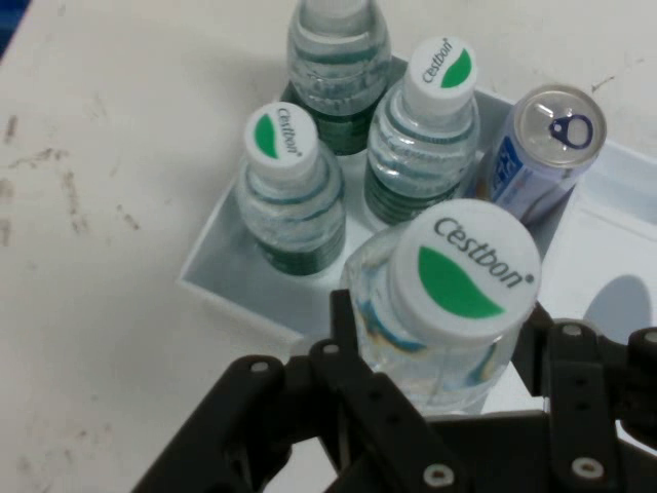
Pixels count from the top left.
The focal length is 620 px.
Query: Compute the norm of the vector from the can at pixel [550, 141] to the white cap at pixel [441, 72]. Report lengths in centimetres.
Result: 8.8 centimetres
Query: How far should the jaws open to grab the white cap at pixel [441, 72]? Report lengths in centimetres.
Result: 3.1 centimetres
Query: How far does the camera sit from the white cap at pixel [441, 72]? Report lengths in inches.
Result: 10.6 inches
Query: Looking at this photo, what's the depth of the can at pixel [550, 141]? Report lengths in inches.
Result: 12.8 inches
